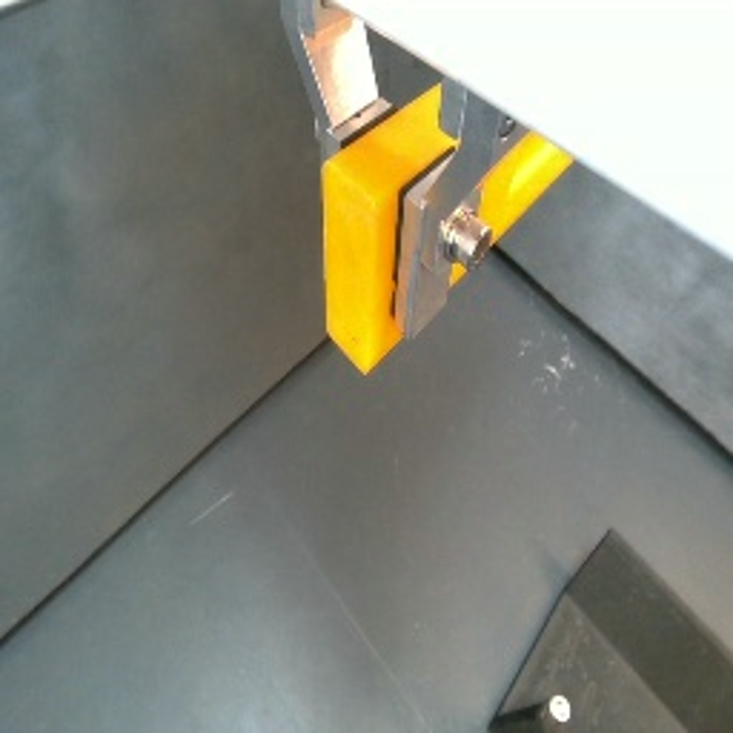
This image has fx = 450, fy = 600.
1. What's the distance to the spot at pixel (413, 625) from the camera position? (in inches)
Depth: 10 in.
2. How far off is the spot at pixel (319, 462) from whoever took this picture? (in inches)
That's 12 in.
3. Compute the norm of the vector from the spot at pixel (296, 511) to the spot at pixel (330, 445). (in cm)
approx 4 cm
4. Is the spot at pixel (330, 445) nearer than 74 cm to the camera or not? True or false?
True.
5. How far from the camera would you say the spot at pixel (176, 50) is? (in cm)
That's 27 cm.
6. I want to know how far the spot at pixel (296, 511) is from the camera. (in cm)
The camera is 29 cm from the spot at pixel (296, 511).
